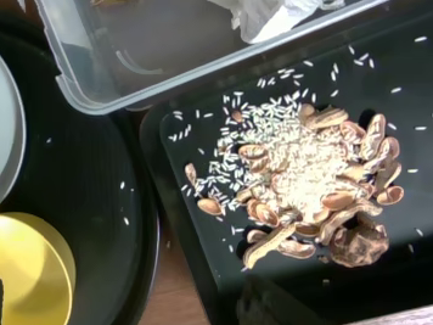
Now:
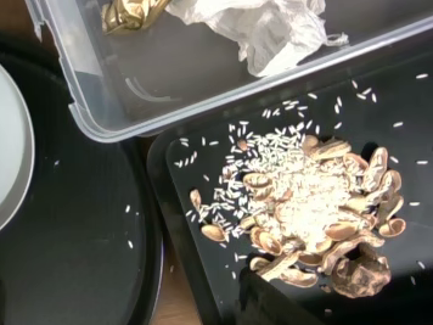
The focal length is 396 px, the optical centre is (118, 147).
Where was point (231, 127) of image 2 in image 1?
[225, 98]
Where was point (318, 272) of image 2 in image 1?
[315, 242]
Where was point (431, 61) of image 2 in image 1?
[430, 23]
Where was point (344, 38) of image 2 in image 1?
[341, 1]
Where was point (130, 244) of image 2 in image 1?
[126, 220]
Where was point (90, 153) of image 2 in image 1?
[82, 130]
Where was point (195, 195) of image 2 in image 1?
[190, 169]
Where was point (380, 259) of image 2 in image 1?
[377, 228]
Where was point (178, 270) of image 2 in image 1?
[174, 246]
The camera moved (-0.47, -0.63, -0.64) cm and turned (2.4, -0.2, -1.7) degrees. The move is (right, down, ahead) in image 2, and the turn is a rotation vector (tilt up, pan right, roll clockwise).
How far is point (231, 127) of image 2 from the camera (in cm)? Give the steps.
Match in image 1: (225, 98)
Lens distortion: small
With the camera's turn undone = (225, 98) rotated by (-2.4, 0.2, 1.7) degrees = (227, 118)
Shift in y = 118 - 127 = -9 px, too small to triangulate
Depth by eye ~ 30.8 cm
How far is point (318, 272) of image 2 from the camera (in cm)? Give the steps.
Match in image 1: (315, 242)
Lens distortion: small
With the camera's turn undone = (315, 242) rotated by (-2.4, 0.2, 1.7) degrees = (316, 266)
Shift in y = 266 - 272 = -6 px, too small to triangulate
Depth by eye ~ 30.0 cm
